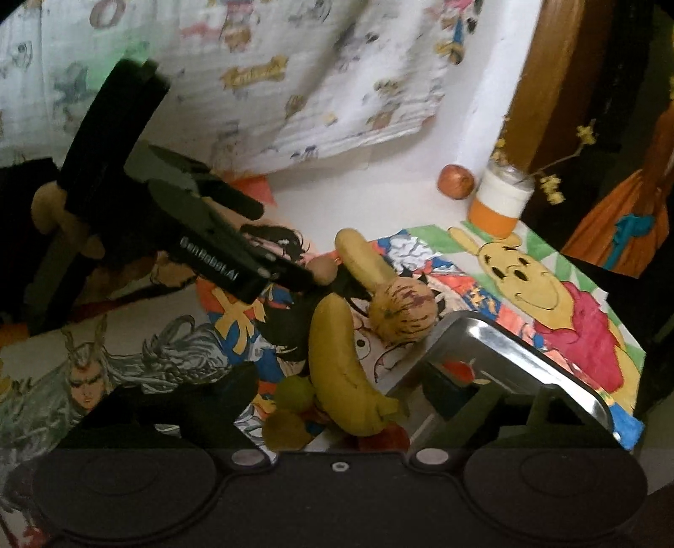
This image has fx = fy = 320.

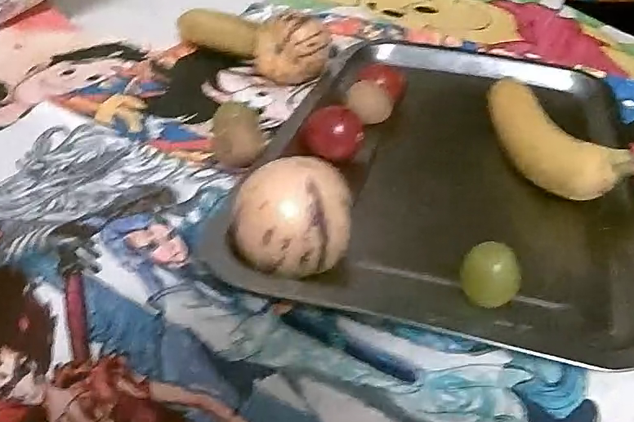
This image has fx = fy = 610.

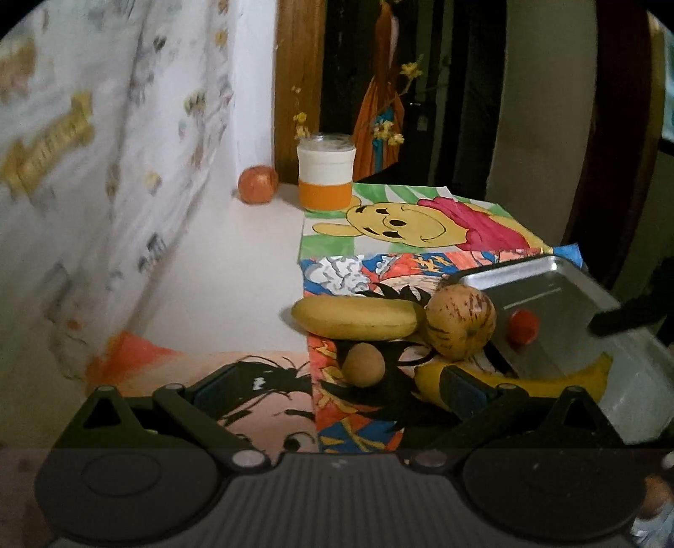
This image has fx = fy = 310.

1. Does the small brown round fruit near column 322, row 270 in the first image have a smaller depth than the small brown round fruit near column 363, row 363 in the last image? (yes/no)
no
